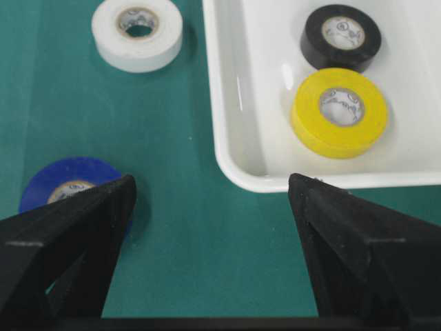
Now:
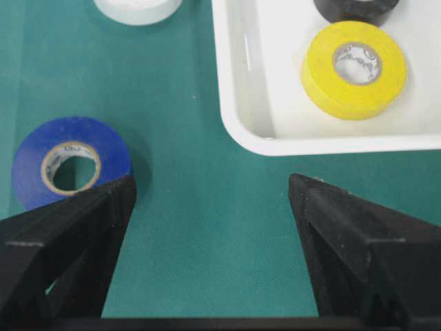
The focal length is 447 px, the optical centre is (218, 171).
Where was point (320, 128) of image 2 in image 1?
[309, 167]
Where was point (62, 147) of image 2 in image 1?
[67, 185]
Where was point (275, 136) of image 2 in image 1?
[267, 174]
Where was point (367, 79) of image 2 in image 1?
[351, 121]
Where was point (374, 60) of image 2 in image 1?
[357, 103]
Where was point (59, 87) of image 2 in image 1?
[65, 129]
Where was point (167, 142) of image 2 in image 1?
[165, 180]
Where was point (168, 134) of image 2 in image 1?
[166, 173]
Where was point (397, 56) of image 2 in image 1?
[379, 100]
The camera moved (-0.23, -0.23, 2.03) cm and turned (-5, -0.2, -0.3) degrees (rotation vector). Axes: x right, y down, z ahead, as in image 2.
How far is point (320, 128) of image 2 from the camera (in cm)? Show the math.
In image 1: (309, 167)
Lens distortion: small
With the camera's turn undone = (309, 167) rotated by (5, 0.2, 0.3) degrees = (311, 128)
Disparity in x = 311 - 320 = -9 px, too small to triangulate
Depth ~ 32.9 cm
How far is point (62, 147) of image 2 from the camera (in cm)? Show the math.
In image 1: (67, 185)
Lens distortion: small
With the camera's turn undone = (67, 185) rotated by (5, 0.2, 0.3) degrees = (69, 145)
Disparity in x = 69 - 62 = 7 px, too small to triangulate
Depth ~ 29.3 cm
